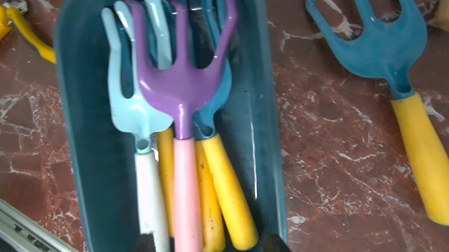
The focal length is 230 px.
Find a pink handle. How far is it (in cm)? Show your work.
Pixel: (187, 212)
Opposite edges: (174, 201), (199, 199)
Size in the image = sqrt((199 - 174)^2 + (201 - 199)^2) = 25 px
Real size: about 2.2 cm
Distance = focal length * real size / size in the image = 230 * 2.2 / 25 = 20.2 cm
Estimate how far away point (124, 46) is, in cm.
20.0
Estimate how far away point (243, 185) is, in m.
0.226
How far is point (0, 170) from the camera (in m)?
0.292
